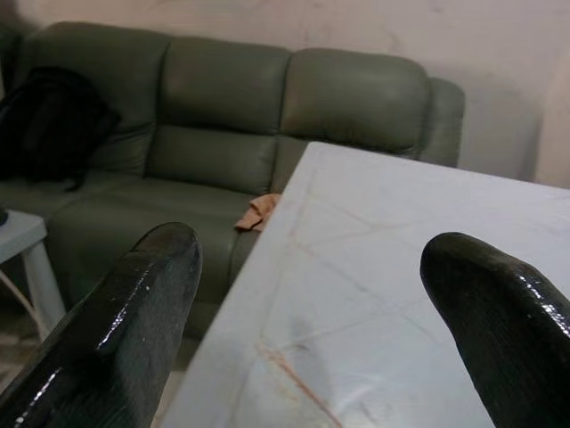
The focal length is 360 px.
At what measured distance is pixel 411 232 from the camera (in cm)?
43.3

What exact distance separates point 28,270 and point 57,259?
6.4cm

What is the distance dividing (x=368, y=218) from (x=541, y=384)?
0.396 metres

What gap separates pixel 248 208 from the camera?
104.6 cm

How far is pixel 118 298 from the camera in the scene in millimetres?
64

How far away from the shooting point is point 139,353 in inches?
2.55

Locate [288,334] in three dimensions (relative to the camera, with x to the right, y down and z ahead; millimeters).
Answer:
(1, 87, 252)

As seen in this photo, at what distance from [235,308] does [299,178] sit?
325 millimetres

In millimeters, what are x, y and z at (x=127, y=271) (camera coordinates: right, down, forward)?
(-31, 12, 71)

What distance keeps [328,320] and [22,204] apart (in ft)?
3.038

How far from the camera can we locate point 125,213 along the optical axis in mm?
907

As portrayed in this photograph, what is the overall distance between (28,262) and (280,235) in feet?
2.434

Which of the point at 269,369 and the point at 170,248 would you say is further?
the point at 269,369

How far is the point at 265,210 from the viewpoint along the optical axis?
96.6cm

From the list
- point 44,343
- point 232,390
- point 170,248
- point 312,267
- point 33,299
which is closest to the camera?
point 44,343

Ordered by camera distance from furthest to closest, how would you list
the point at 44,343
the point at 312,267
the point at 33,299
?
the point at 33,299 > the point at 312,267 > the point at 44,343

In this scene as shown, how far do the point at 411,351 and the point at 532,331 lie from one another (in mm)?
207

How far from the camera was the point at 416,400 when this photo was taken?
0.701 feet

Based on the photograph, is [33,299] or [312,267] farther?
[33,299]

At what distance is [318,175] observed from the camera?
0.594 meters

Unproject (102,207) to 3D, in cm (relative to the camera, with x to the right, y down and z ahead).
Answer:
(-47.1, -0.9, 92.1)

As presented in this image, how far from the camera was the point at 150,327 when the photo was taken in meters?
0.068

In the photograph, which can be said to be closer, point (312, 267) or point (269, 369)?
point (269, 369)
